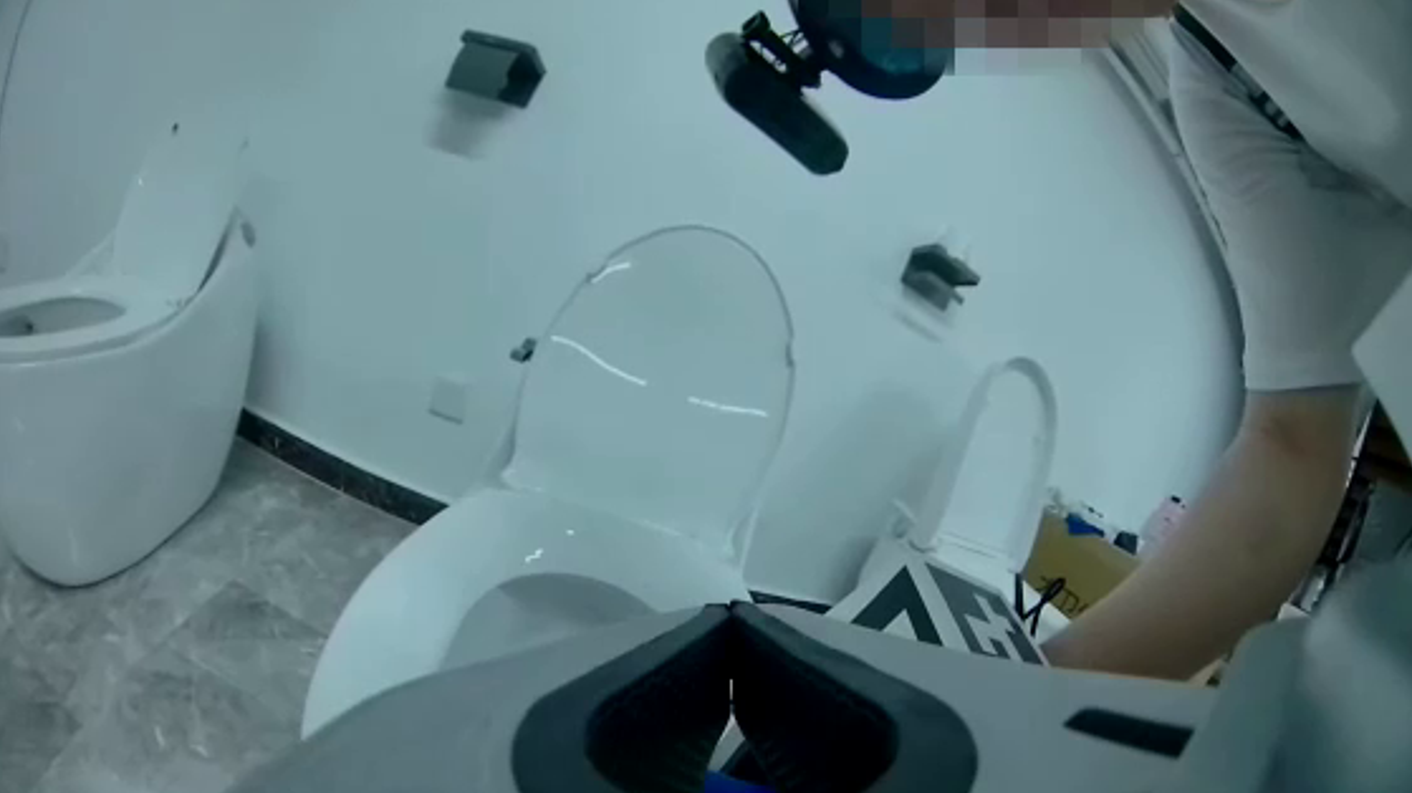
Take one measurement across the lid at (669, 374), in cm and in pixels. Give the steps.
Actual size: about 34.6 cm
Edges: (544, 338), (787, 408)
Size in the image = sqrt((787 - 544)^2 + (408 - 338)^2) = 253 px
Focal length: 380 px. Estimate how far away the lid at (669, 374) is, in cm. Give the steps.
Distance = focal length * actual size / size in the image = 380 * 34.6 / 253 = 52.0 cm
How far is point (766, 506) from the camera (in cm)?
97.0
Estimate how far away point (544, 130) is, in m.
0.666
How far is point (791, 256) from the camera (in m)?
0.832
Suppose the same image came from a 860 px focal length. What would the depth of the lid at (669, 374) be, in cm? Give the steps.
Distance = focal length * actual size / size in the image = 860 * 34.6 / 253 = 117.6 cm
